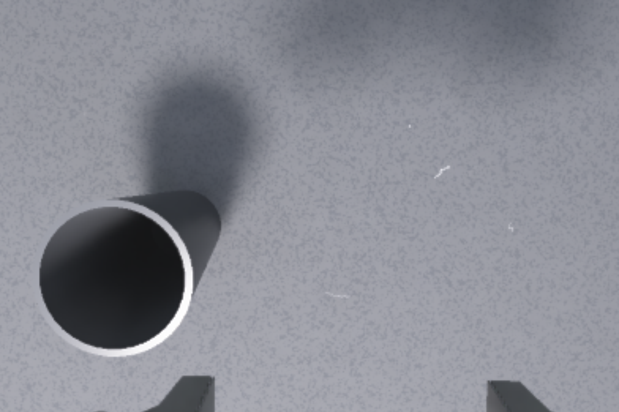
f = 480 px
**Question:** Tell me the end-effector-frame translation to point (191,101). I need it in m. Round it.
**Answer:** 0.09 m to the left / 0.09 m up / 0.18 m forward.

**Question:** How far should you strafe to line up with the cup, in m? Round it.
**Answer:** 0.12 m to the left.

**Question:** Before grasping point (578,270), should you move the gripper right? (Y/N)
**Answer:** Y.

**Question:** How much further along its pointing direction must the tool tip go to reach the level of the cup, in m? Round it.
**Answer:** 0.13 m.

